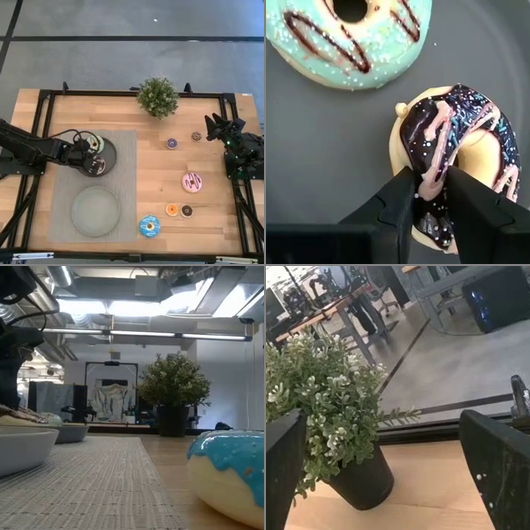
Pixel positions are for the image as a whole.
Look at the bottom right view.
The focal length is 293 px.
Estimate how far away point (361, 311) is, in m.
2.954
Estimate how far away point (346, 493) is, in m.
0.340
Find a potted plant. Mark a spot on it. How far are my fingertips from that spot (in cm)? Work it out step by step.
Where the fingertips would meet: at (389, 424), depth ≈ 10.9 cm
Potted plant: at (320, 409), depth ≈ 27.0 cm
Forward = object depth - fingertip depth = 27.0 - 10.9 = 16.1 cm
Right of the fingertips ≈ -4.8 cm
Down from the fingertips ≈ 1.4 cm
Total distance = √(forward² + right² + down²) = √(16.1² + (-4.8)² + 1.4²) = 16.9 cm
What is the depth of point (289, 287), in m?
3.023
